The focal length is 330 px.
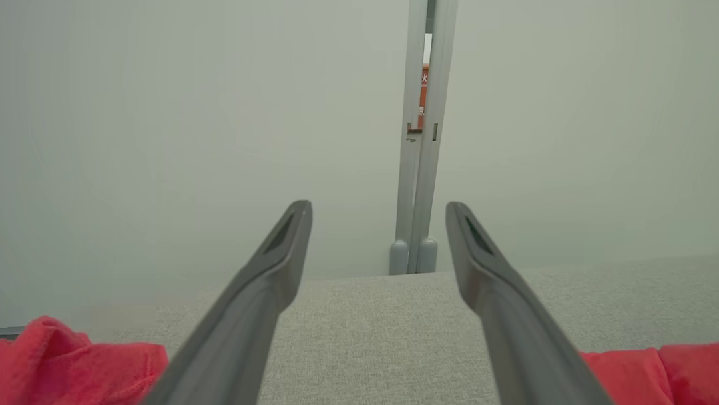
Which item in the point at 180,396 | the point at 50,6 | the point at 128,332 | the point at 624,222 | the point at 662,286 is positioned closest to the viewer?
the point at 180,396

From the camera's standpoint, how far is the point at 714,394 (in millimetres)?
183

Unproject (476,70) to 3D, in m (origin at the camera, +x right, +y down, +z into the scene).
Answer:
(0.216, -0.243, 0.584)

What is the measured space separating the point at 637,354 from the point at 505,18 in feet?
1.79

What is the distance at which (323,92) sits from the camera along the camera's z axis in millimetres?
576

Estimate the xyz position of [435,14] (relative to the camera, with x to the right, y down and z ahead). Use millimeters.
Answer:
(131, -325, 545)

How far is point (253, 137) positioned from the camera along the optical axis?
1.954ft

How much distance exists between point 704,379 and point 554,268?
257mm

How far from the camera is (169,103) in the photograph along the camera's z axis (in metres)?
0.56

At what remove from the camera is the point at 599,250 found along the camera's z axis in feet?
2.59

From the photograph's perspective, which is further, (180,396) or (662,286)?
(662,286)

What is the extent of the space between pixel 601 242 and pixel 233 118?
88.6cm

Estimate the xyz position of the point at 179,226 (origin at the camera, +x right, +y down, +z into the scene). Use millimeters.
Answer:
(-356, 47, 652)

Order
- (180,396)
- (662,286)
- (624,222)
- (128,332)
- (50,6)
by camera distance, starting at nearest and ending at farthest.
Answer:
(180,396)
(128,332)
(662,286)
(50,6)
(624,222)

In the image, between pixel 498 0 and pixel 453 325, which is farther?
pixel 498 0

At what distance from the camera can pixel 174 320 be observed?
0.34m

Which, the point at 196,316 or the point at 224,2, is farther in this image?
the point at 224,2

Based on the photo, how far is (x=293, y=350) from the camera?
302mm

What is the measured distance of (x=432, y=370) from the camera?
0.921 feet

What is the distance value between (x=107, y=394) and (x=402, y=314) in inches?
9.84

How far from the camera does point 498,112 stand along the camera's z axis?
61.9 centimetres

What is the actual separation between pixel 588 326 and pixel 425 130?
0.42m

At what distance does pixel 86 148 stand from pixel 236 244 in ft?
1.03
